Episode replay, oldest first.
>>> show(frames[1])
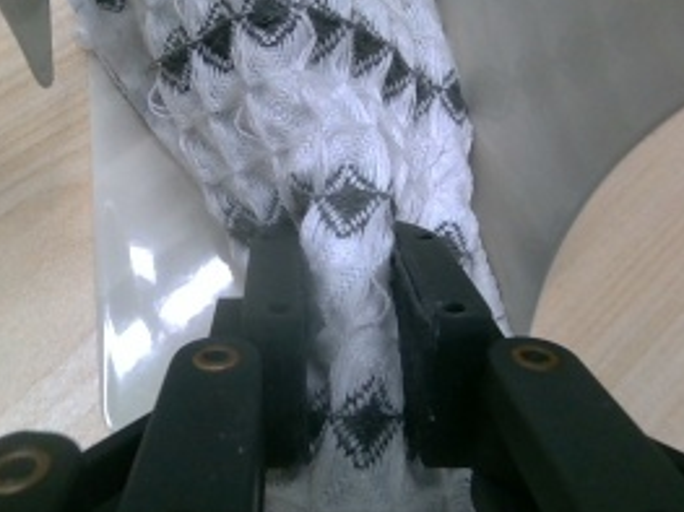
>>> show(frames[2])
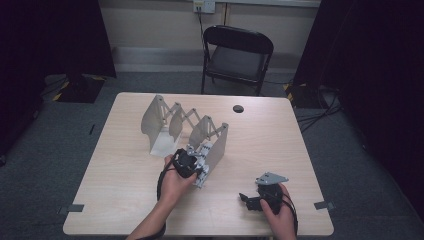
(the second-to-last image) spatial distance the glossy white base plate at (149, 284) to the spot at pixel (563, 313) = 3.6 inches
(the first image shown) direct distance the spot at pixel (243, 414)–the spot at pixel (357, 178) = 1.9 inches
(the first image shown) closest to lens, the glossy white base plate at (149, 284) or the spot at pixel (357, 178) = The spot at pixel (357, 178)
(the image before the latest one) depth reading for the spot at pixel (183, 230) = 4.6 inches
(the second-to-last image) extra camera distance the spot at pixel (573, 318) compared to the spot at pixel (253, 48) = 1.5 inches
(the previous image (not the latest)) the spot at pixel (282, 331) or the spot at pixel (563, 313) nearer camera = The spot at pixel (282, 331)
